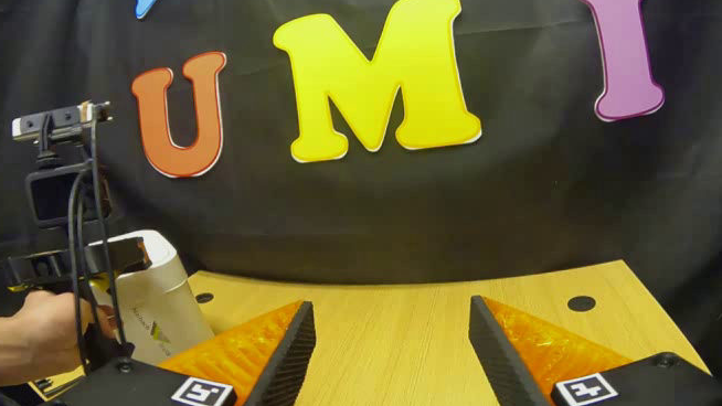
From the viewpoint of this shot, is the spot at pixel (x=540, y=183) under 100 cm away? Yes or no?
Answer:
Yes.
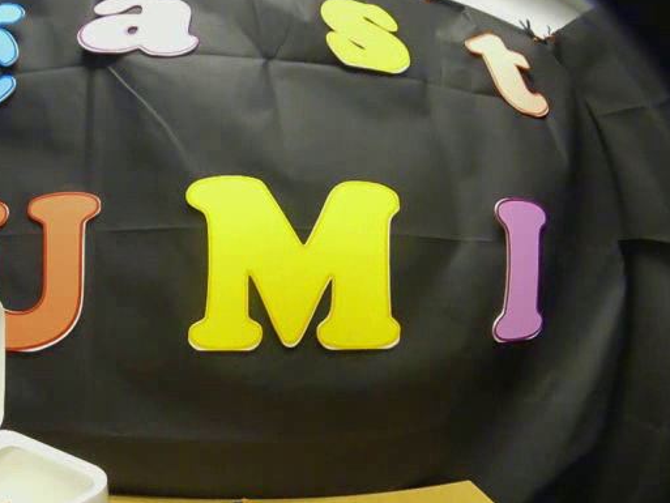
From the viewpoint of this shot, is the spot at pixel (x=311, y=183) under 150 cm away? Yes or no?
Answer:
Yes.
